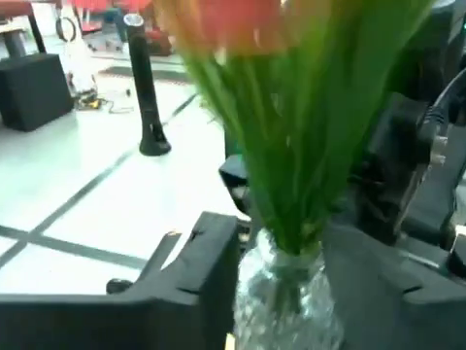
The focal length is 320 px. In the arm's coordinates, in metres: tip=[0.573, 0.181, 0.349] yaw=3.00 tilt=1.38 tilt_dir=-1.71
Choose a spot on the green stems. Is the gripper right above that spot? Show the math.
Green stems: at (302, 146)
Where the gripper would land: (281, 306)
Offset right in the picture ~ 0.007 m
Offset up in the picture ~ 0.019 m
Picture right, in the arm's axes = (cos(yaw), sin(yaw)) = (cos(3.00), sin(3.00)) = (-0.990, 0.141)
Picture up, in the arm's axes = (-sin(yaw), cos(yaw)) = (-0.141, -0.990)
Move = offset right * picture right + offset up * picture up = 0.007 * (-0.990, 0.141) + 0.019 * (-0.141, -0.990) = (-0.010, -0.018) m
Goal = tip + move = (0.573, 0.181) + (-0.010, -0.018) = (0.563, 0.163) m
Distance to move = sqrt((-0.010)**2 + (-0.018)**2) = 0.021 m
Lined up (within 0.02 m)? 0.021 >= 0.02, so no
